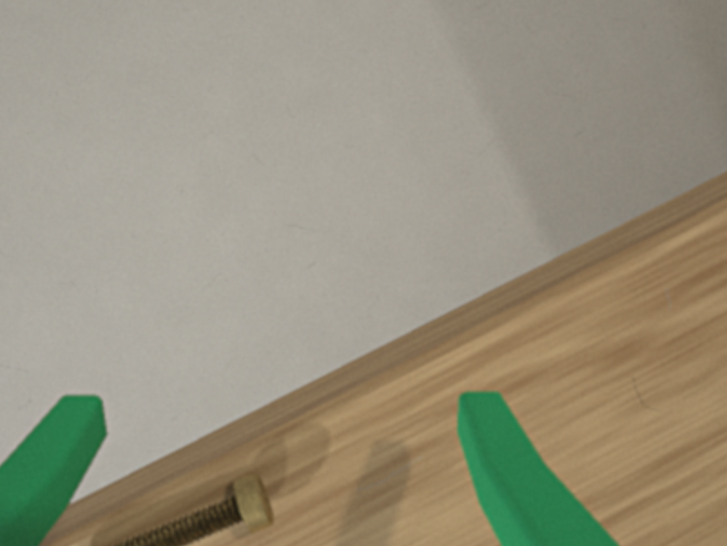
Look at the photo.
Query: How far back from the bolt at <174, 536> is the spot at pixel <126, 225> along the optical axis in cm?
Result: 64.4
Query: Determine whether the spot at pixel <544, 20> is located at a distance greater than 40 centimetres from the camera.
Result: yes
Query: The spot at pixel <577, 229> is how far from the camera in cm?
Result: 86.8
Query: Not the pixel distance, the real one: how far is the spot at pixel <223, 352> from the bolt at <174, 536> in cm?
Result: 68.3
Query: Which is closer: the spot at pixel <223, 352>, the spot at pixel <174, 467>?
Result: spot at pixel <174, 467>
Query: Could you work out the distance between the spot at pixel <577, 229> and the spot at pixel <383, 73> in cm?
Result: 31.2
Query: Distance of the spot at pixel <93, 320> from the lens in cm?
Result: 78.1
